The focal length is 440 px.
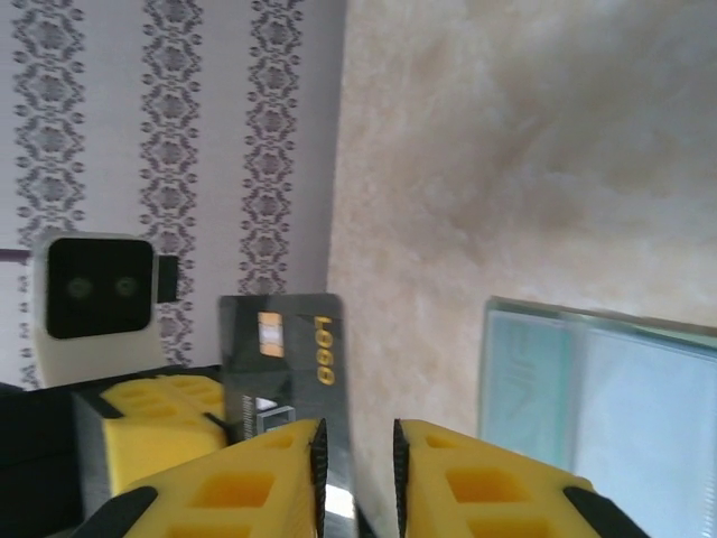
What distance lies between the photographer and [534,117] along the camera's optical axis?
0.248m

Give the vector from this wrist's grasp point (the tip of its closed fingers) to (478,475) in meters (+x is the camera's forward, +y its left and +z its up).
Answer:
(-0.023, -0.019, 0.003)

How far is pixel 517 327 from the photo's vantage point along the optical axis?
0.254 m

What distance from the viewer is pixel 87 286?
17.8cm

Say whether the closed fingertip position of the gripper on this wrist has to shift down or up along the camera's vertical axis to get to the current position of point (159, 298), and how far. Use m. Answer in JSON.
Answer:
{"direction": "up", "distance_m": 0.024}

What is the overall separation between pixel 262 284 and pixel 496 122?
45.4 centimetres

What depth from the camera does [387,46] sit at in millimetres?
432

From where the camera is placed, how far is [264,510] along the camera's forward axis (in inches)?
2.31

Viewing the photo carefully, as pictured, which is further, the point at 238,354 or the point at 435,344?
the point at 435,344

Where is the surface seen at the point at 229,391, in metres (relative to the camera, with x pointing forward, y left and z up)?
(0.128, 0.038, -0.034)

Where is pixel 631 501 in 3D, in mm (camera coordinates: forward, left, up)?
(182, -114, -95)

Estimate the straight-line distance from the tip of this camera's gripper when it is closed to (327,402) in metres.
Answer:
0.012

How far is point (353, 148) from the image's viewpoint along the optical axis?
515mm

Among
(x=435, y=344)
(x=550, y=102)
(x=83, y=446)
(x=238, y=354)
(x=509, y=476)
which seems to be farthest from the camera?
(x=435, y=344)

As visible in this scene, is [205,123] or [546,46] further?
[205,123]

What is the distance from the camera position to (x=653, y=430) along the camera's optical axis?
17.4 cm

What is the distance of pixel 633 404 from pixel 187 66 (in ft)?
1.993

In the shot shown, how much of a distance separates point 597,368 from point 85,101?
61.1 centimetres

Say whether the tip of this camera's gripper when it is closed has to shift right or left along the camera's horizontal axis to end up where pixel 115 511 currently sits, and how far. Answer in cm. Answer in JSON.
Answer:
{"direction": "left", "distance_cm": 3.3}

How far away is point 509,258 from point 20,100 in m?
0.578

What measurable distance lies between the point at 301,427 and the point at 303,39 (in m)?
0.645

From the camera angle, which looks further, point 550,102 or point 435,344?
point 435,344

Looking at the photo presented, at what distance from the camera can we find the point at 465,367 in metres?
0.305

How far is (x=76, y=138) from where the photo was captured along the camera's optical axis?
0.537 metres

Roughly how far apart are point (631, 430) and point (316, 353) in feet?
0.511

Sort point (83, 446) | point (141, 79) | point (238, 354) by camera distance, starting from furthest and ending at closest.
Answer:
point (141, 79), point (83, 446), point (238, 354)

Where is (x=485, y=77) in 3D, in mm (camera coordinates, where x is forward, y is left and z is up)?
(290, -84, 130)
